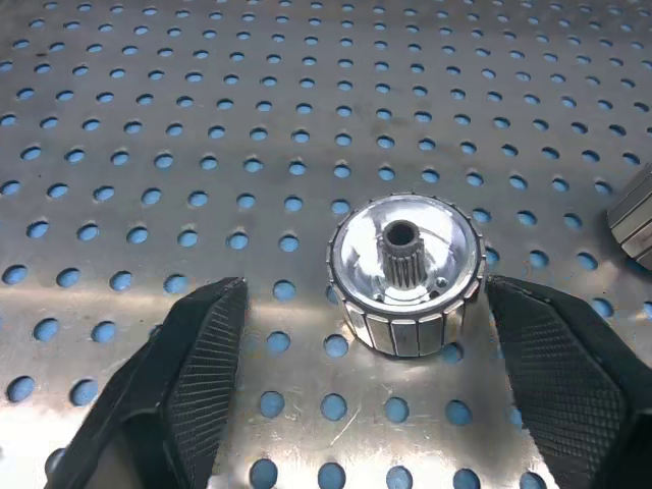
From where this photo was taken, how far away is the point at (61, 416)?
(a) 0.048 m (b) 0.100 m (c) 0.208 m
(b) 0.100 m
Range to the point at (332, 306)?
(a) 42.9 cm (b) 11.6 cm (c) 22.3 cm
(b) 11.6 cm
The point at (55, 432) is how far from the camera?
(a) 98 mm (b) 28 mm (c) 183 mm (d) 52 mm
(a) 98 mm
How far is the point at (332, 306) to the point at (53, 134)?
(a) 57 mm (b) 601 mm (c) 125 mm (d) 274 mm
(c) 125 mm
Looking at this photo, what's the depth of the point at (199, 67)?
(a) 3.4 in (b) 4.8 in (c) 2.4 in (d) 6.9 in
(d) 6.9 in
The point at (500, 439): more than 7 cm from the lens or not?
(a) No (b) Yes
(b) Yes
